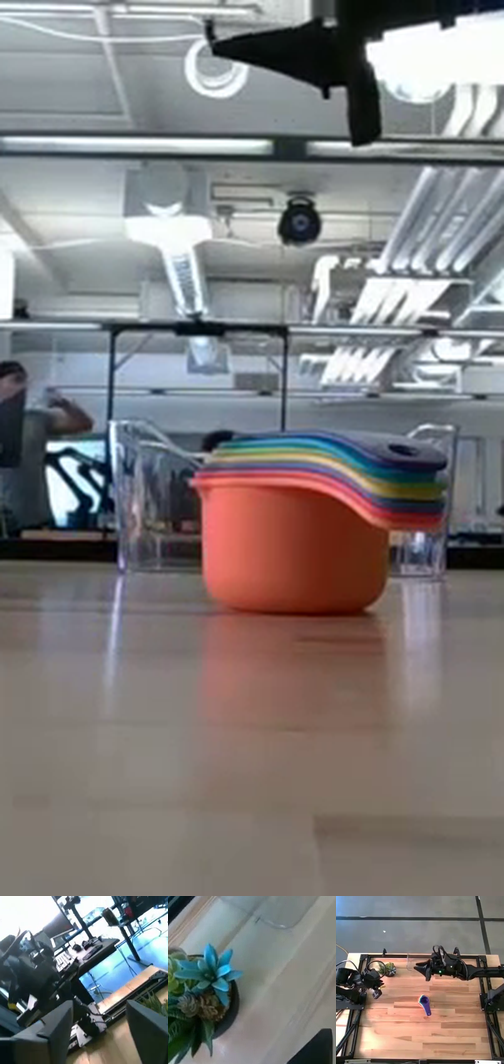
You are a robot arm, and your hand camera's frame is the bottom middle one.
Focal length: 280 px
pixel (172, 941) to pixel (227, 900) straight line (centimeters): 9.8
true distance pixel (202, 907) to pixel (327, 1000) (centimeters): 23.7
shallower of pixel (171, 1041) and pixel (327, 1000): pixel (171, 1041)
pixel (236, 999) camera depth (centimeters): 33.0
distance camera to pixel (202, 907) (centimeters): 44.6
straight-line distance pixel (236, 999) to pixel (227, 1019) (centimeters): 2.7
